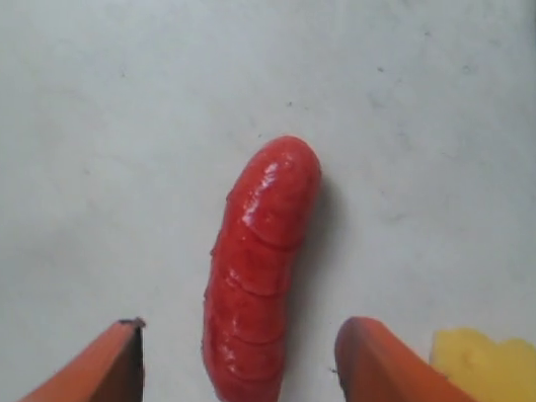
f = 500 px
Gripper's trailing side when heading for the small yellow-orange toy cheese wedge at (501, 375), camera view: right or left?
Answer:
left
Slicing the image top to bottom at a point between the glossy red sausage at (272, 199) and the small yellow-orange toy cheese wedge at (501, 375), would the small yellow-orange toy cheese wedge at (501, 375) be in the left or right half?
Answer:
right
